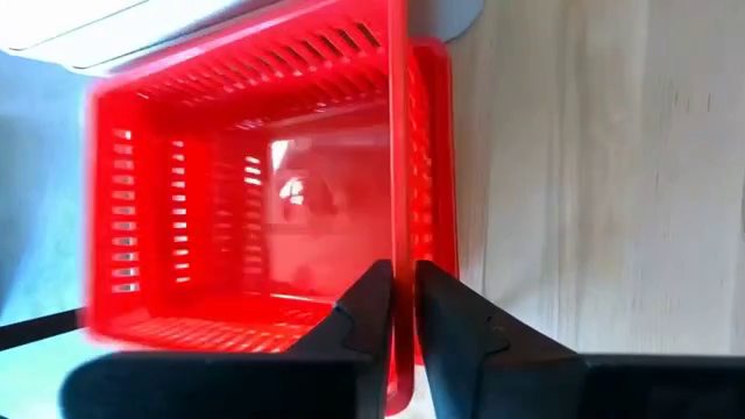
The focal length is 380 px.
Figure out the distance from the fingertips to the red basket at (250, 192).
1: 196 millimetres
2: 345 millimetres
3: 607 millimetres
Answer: 1
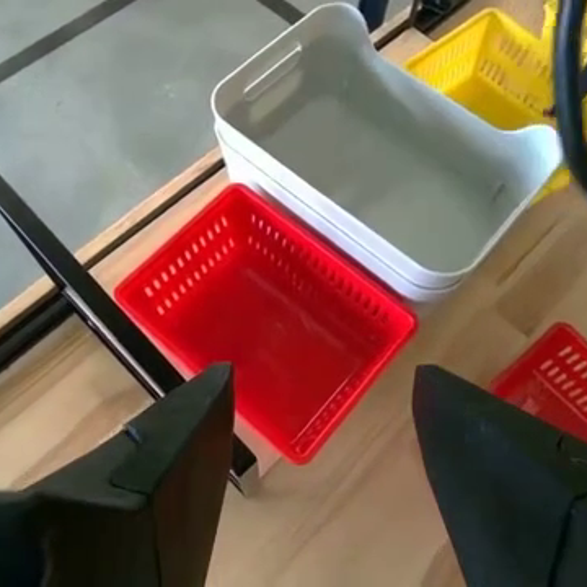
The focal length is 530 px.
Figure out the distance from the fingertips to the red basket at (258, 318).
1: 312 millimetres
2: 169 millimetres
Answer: 1
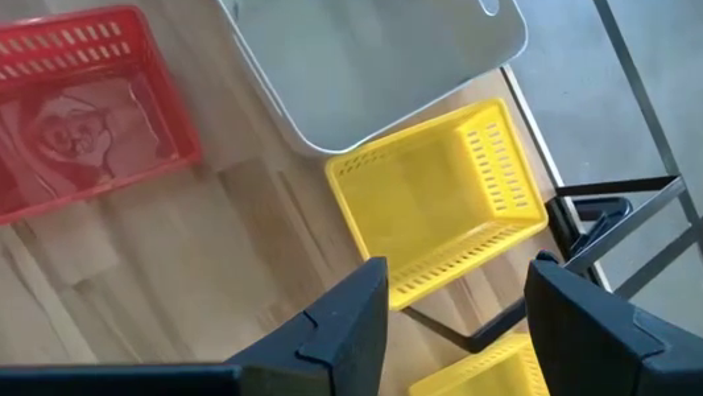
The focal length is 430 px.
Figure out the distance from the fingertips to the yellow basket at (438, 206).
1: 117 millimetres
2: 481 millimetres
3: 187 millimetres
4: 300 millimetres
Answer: 4
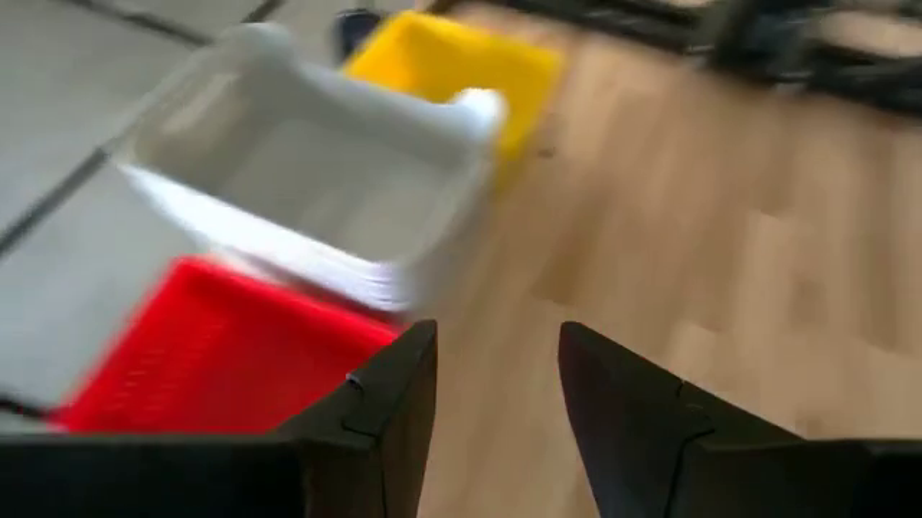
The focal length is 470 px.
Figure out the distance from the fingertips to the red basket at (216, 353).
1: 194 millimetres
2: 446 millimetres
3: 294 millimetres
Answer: 3
